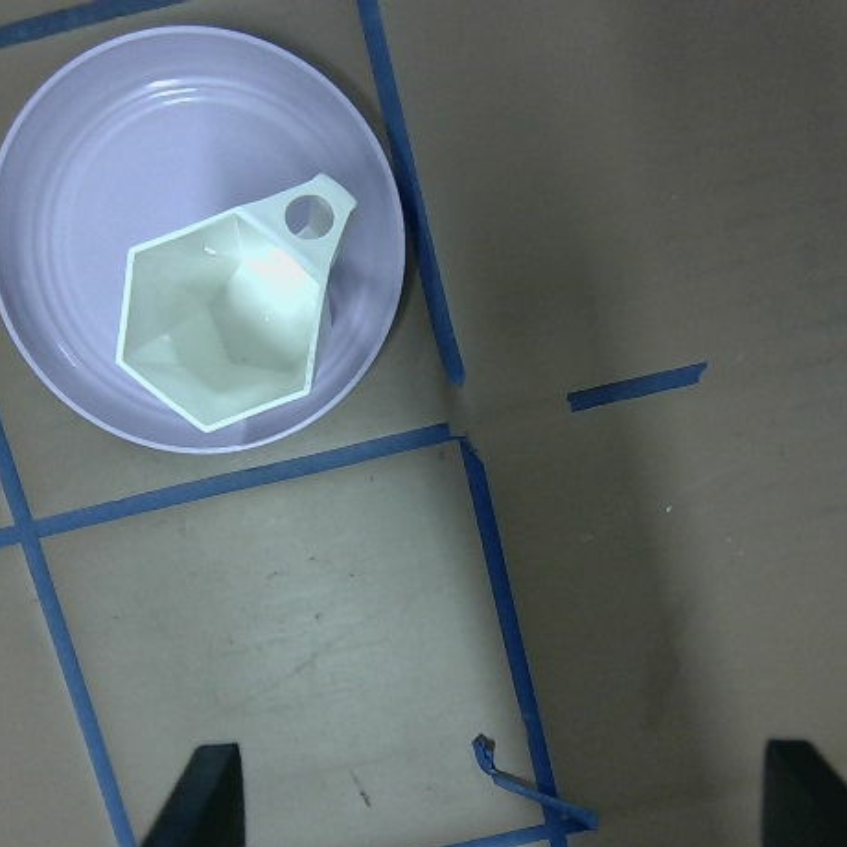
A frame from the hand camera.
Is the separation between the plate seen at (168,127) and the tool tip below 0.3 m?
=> no
